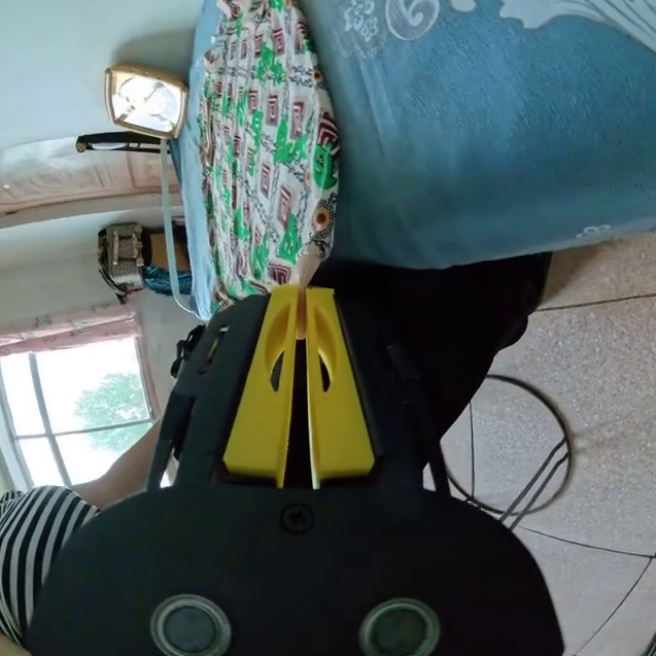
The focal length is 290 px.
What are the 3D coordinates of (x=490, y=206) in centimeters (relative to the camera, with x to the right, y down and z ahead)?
(9.5, -6.6, 14.2)

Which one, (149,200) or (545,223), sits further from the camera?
(149,200)

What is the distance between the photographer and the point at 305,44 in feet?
0.658

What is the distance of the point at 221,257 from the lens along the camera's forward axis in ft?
2.179

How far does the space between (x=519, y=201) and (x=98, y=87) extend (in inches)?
63.39

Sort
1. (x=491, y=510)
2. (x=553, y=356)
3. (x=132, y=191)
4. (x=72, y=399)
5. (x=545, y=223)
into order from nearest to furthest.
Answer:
(x=545, y=223), (x=553, y=356), (x=491, y=510), (x=132, y=191), (x=72, y=399)

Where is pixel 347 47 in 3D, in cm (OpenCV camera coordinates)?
(2.3, -23.2, 16.9)

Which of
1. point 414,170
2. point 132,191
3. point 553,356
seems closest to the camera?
point 414,170

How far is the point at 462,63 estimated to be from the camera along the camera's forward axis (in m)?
0.105

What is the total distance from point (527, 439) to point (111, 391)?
407.5cm

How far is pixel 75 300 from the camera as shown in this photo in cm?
256.5

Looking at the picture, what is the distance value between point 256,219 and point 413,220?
0.948 feet

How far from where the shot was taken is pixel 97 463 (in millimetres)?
2894

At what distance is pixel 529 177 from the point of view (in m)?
0.111

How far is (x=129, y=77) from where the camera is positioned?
2.307ft

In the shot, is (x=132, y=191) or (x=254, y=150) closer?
(x=254, y=150)

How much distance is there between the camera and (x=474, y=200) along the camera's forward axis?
0.146m

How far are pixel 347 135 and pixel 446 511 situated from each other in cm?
24.4

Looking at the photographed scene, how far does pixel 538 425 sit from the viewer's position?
0.652 metres

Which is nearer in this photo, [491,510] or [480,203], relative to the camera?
[480,203]

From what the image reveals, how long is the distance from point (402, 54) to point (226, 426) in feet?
0.744

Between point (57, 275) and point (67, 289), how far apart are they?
0.226 meters

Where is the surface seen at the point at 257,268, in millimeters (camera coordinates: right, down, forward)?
(-107, -91, 425)
